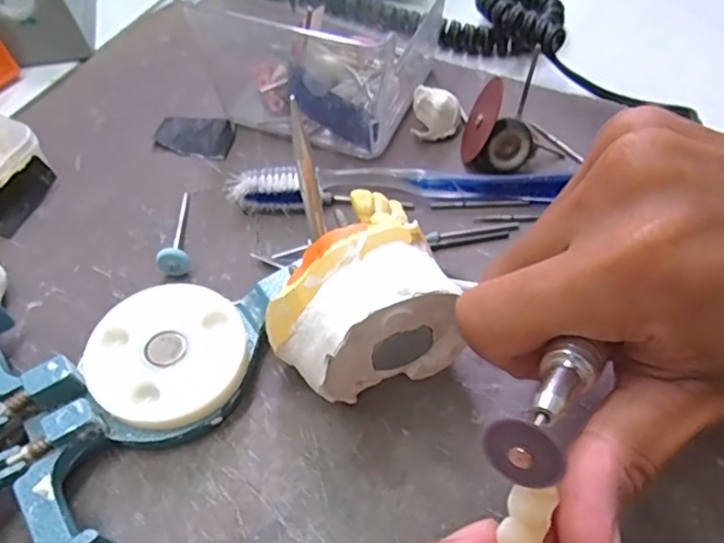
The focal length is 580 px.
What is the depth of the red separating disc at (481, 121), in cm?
26.6
